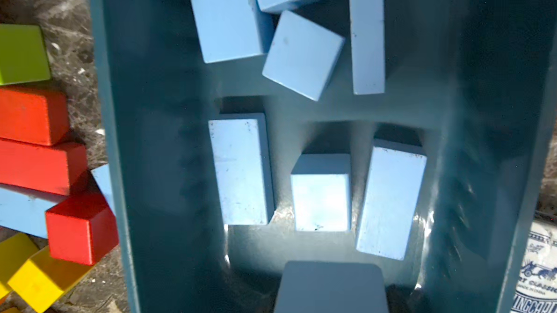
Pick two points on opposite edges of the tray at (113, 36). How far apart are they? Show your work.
Actual span ≈ 16.7 cm
Edge pixels: (103, 122), (554, 122)
Span in the image = 554 - 103 = 451 px
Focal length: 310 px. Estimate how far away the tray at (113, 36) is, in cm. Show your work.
Depth = focal length × actual span / span in the image = 310 × 16.7 / 451 = 11.5 cm
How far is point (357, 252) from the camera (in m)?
0.20
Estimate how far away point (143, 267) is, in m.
0.15
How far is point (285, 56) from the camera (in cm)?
14.5
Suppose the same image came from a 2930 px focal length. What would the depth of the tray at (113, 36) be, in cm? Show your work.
Depth = focal length × actual span / span in the image = 2930 × 16.7 / 451 = 108.5 cm
